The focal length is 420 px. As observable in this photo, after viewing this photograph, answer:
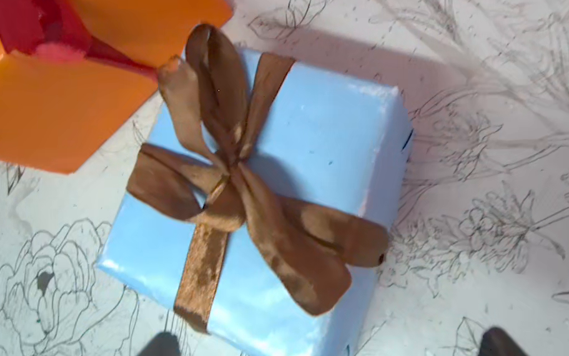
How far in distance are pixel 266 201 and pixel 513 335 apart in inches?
6.25

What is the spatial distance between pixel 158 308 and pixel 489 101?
0.259 m

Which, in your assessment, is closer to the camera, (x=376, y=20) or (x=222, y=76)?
(x=222, y=76)

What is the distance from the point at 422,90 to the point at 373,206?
0.106 meters

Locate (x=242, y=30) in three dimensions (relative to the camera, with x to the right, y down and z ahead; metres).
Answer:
(-0.032, -0.110, 0.328)

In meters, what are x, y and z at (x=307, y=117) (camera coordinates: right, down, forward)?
(0.012, -0.029, 0.211)

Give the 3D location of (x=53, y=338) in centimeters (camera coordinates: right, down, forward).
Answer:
(-16.4, 10.4, 34.2)

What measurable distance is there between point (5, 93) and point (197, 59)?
13.4 centimetres

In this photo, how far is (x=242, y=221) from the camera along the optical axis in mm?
207

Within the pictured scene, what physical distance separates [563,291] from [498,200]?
0.056 meters

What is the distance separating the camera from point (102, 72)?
29.9 cm

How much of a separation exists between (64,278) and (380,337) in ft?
0.780

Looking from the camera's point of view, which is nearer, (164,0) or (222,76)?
(222,76)

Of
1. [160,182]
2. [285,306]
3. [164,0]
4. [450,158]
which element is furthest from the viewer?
[164,0]

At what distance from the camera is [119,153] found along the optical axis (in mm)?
349

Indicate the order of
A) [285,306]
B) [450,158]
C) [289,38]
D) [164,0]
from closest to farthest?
[285,306]
[450,158]
[164,0]
[289,38]

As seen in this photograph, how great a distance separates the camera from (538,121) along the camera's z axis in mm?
244

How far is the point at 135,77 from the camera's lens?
323mm

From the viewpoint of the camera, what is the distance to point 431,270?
255 millimetres

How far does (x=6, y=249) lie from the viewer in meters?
0.371

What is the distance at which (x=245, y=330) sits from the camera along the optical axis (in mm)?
207

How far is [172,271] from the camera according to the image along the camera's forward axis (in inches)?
8.83
